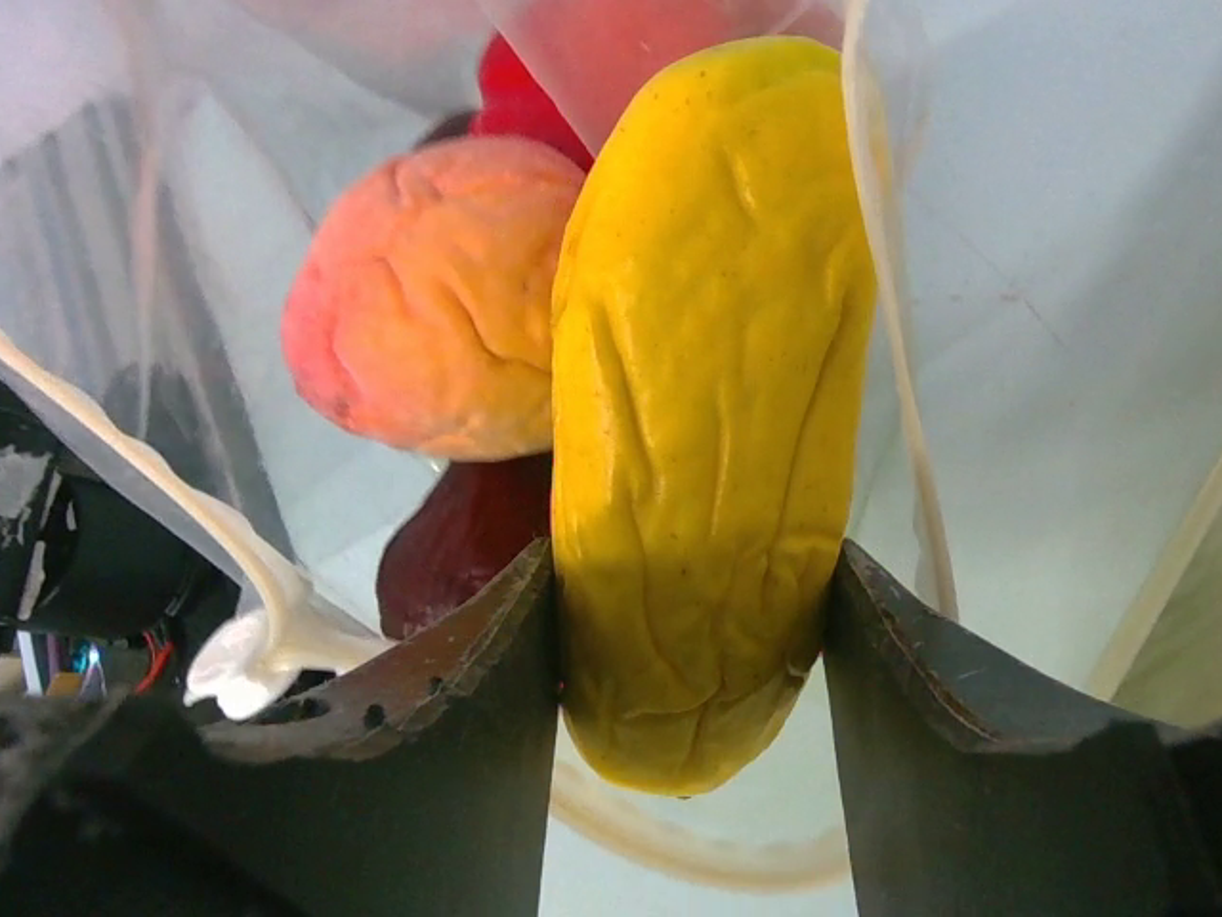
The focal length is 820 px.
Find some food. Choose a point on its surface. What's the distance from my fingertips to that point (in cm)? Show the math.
Where the fingertips would meet: pixel (696, 557), depth ≈ 14.9 cm
Food: pixel (713, 287), depth ≈ 10.5 cm
Ahead = object depth - fingertip depth = 10.5 - 14.9 = -4.4 cm
Right of the fingertips ≈ 0.2 cm
Down from the fingertips ≈ -3.9 cm
Distance = sqrt(ahead^2 + right^2 + down^2) = sqrt((-4.4)^2 + 0.2^2 + (-3.9)^2) = 5.9 cm
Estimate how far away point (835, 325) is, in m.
0.110
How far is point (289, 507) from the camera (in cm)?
36.8
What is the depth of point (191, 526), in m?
0.355
